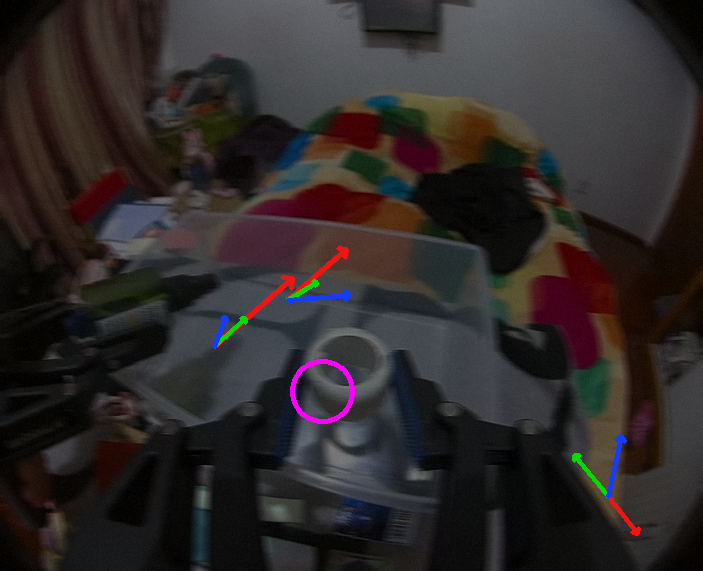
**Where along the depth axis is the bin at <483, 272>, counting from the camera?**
About 15.3 centimetres

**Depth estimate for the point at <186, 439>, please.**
About 6.2 centimetres

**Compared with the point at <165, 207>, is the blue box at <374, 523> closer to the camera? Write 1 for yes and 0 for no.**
1

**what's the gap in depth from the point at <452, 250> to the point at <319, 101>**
About 119.2 centimetres

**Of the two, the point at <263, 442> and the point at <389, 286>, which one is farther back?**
The point at <389, 286>

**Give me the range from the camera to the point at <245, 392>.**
About 17.9 centimetres

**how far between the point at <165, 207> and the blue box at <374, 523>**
About 94.0 centimetres

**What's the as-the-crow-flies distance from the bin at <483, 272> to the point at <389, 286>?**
About 8.0 centimetres

